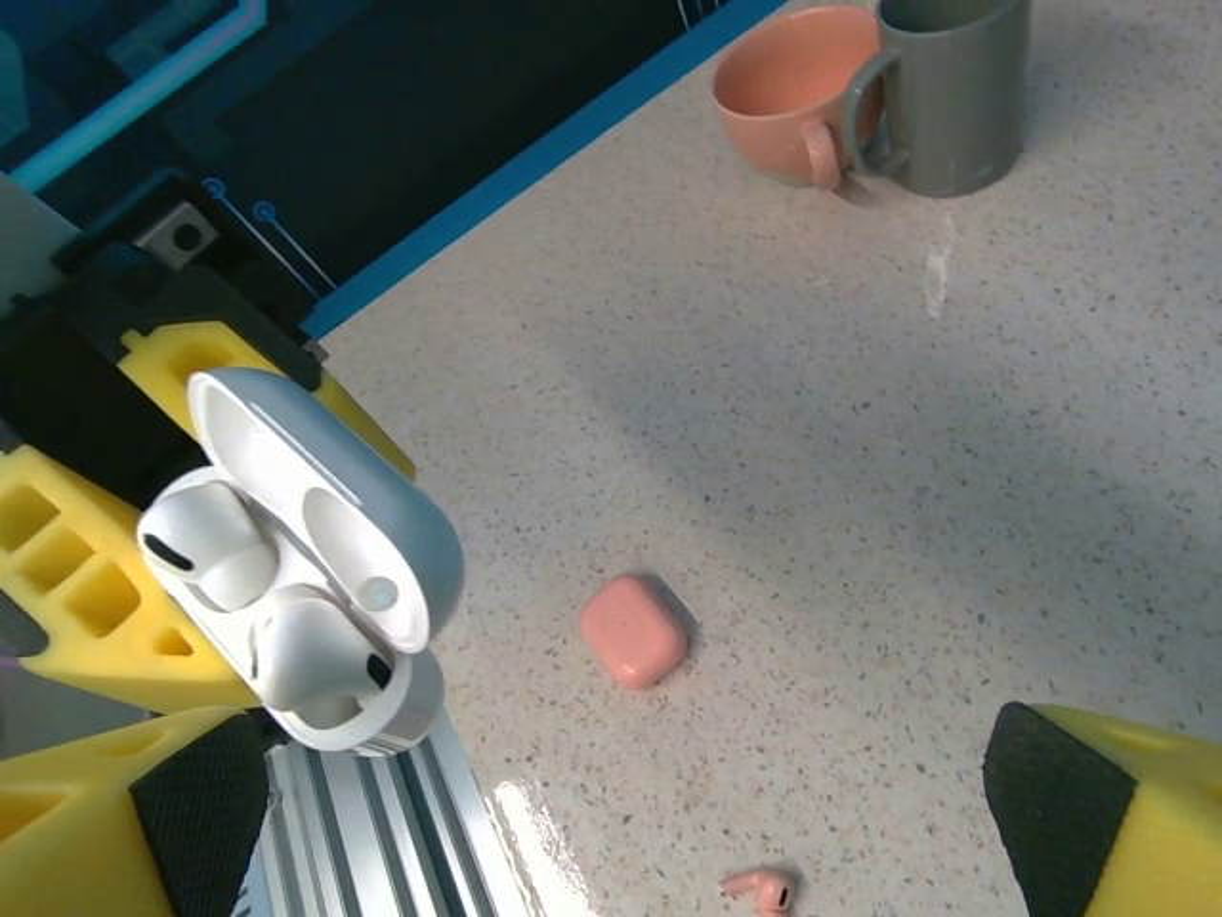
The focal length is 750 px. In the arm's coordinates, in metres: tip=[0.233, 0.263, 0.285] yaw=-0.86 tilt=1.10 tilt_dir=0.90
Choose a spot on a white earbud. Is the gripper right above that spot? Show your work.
White earbud: at (197, 535)
Going straight down, the gripper lands at: (856, 906)
Error right in the picture ≈ -0.062 m
Error up in the picture ≈ 0.031 m
Picture right, in the arm's axes = (cos(yaw), sin(yaw)) = (cos(-0.86), sin(-0.86)) = (0.652, -0.758)
Picture up, in the arm's axes = (-sin(yaw), cos(yaw)) = (0.758, 0.652)
Move = error right × picture right + error up × picture up = -0.062 × (0.652, -0.758) + 0.031 × (0.758, 0.652) = (-0.017, 0.067) m
Goal = tip + move = (0.233, 0.263) + (-0.017, 0.067) = (0.216, 0.330) m
Length of the move = √((-0.017)² + 0.067²) = 0.069 m
Lined up (within 0.02 m)? 0.069 ≥ 0.02, so no
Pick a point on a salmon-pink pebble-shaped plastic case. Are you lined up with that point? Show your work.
Salmon-pink pebble-shaped plastic case: at (634, 635)
Going straight down, the gripper lands at: (856, 906)
Error right in the picture ≈ -0.086 m
Error up in the picture ≈ 0.122 m
Picture right, in the arm's axes = (cos(yaw), sin(yaw)) = (cos(-0.86), sin(-0.86)) = (0.652, -0.758)
Picture up, in the arm's axes = (-sin(yaw), cos(yaw)) = (0.758, 0.652)
Move = error right × picture right + error up × picture up = -0.086 × (0.652, -0.758) + 0.122 × (0.758, 0.652) = (0.036, 0.145) m
Goal = tip + move = (0.233, 0.263) + (0.036, 0.145) = (0.269, 0.408) m
Length of the move = √(0.036² + 0.145²) = 0.149 m
Lined up (within 0.02 m)? 0.149 ≥ 0.02, so no
